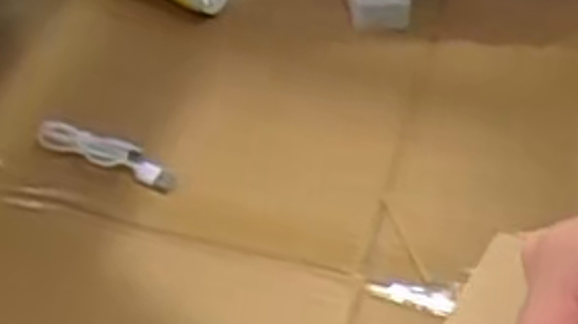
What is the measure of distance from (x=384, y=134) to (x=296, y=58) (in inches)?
4.24

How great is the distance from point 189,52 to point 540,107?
0.263 meters

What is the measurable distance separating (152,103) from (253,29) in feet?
0.414

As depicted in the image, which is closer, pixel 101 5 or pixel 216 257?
pixel 216 257

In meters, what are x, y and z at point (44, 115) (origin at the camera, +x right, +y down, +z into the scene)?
(-0.173, -0.032, 0.860)

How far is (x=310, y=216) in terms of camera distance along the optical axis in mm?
806

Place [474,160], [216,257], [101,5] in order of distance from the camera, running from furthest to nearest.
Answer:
[101,5] → [474,160] → [216,257]

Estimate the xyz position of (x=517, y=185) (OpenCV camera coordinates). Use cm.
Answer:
(15.4, 1.6, 85.0)

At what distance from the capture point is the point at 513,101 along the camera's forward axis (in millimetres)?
914

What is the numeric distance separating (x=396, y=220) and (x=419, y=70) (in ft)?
0.516

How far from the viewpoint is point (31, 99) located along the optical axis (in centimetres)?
87.2

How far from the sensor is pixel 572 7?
1057 mm

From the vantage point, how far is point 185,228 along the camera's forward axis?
0.792m

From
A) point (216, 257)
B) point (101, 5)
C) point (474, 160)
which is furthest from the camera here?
point (101, 5)

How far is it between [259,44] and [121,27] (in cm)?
11.0

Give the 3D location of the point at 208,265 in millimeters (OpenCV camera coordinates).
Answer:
(-51, 65, 771)

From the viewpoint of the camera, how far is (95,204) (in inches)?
31.64

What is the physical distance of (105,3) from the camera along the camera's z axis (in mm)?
979

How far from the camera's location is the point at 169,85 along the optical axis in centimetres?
89.5

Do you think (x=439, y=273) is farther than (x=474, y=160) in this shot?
No

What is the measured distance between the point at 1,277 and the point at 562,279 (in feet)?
1.524

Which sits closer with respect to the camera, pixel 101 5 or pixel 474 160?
pixel 474 160

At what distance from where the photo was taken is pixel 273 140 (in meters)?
0.854
